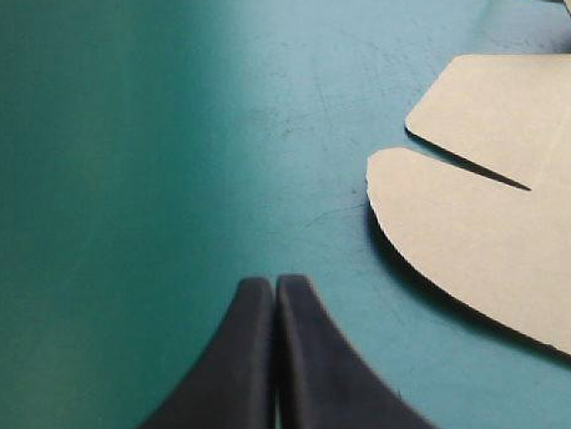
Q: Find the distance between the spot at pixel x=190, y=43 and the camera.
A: 55.6cm.
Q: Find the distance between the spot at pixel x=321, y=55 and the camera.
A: 52.4cm.
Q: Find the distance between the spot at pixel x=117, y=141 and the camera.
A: 45.3cm.
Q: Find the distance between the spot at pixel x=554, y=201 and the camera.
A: 38.1cm.
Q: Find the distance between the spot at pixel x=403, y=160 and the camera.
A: 41.7cm.
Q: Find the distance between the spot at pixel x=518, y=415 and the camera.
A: 28.8cm.
